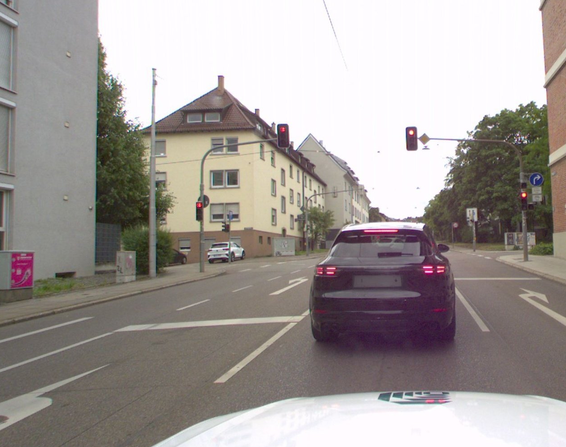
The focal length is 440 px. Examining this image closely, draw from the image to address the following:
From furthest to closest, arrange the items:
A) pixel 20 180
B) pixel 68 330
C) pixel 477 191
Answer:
pixel 477 191 > pixel 20 180 > pixel 68 330

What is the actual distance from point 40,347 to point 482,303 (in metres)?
7.56

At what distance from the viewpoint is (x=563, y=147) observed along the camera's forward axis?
51.1 ft

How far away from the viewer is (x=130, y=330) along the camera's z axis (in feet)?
27.5

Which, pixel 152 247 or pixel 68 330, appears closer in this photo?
pixel 68 330

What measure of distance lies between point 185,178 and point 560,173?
1268 inches

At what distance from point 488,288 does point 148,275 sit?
14.1 m

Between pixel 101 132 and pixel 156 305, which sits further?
pixel 101 132

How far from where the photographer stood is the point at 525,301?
8.10m

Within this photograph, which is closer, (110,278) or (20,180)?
(20,180)

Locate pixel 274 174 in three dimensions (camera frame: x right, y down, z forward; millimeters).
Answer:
(-395, -4780, 45606)

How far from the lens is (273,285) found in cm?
1389

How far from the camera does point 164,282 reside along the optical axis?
17563mm

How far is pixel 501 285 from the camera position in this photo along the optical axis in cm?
1058

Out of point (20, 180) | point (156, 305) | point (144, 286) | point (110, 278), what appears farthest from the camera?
point (110, 278)

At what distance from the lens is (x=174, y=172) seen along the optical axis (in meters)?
42.0

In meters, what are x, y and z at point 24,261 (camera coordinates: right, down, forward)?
(-6.41, 1.01, 13.91)

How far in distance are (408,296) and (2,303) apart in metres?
11.5

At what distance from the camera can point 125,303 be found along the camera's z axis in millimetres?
13077

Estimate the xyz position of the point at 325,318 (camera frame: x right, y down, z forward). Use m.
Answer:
(0.57, 1.17, 5.48)

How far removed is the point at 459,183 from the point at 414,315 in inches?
1663

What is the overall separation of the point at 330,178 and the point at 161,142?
32346 mm

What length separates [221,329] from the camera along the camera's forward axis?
766 cm
